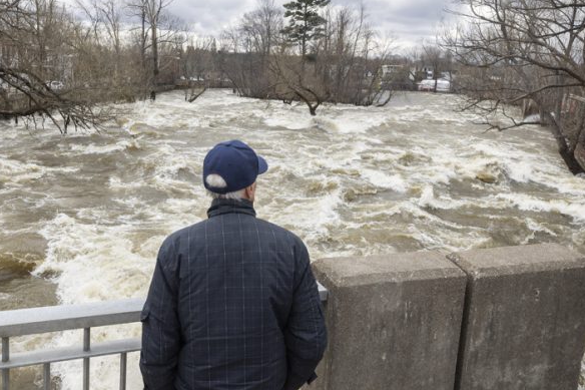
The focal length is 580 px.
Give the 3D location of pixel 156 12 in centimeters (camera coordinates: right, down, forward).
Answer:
(-1144, -1537, 4819)

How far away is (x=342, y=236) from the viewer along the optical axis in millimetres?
12112

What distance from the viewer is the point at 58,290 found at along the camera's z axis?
8.91 metres

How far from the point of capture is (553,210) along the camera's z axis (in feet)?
49.9

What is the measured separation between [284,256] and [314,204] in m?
12.6

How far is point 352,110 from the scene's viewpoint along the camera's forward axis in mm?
38799

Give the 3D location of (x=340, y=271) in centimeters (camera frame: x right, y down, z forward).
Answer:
(20, 32, 242)

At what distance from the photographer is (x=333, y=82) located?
43342mm

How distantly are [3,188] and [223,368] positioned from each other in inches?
578

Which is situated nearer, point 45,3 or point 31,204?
point 31,204

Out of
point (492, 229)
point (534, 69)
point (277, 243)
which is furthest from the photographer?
point (534, 69)

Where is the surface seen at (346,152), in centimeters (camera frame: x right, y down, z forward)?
(204, -161, 2212)

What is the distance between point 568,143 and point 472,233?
11295 millimetres

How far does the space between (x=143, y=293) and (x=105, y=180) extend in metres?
8.46

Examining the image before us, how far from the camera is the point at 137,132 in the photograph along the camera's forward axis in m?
24.8

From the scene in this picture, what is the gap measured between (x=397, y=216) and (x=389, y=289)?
1163 centimetres

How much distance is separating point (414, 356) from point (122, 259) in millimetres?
8418

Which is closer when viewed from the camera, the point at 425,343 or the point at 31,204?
the point at 425,343

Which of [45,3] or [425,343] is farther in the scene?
[45,3]

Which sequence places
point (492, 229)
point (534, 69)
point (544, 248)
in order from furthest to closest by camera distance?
point (534, 69) → point (492, 229) → point (544, 248)

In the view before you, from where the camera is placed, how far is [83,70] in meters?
27.9

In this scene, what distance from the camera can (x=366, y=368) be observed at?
247 centimetres

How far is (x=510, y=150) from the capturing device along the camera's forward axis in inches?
952
